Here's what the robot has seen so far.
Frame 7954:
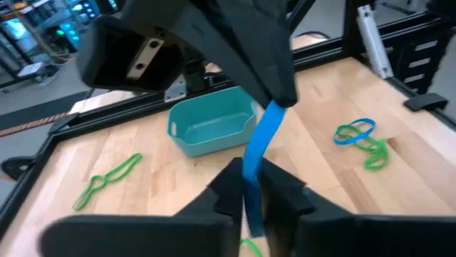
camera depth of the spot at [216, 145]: 39cm
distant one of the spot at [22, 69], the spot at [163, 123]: The spot at [22, 69]
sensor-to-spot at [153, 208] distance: 35cm
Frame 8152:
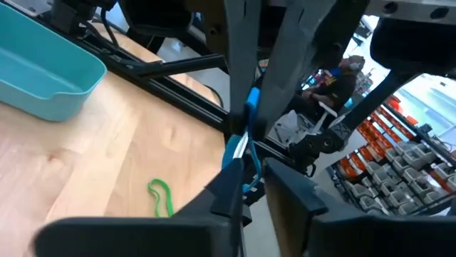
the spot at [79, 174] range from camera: 26cm
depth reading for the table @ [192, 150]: 42cm
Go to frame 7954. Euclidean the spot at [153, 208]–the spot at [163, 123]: 21cm
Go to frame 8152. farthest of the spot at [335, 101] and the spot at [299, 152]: The spot at [335, 101]
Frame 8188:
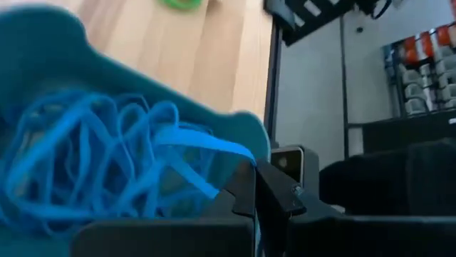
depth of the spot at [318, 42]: 200cm
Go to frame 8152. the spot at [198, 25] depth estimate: 74cm
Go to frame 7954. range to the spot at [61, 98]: 294cm
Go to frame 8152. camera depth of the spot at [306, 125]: 296cm
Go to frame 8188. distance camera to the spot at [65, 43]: 11cm
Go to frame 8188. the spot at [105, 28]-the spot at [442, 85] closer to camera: The spot at [105, 28]
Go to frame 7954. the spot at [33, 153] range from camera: 215cm
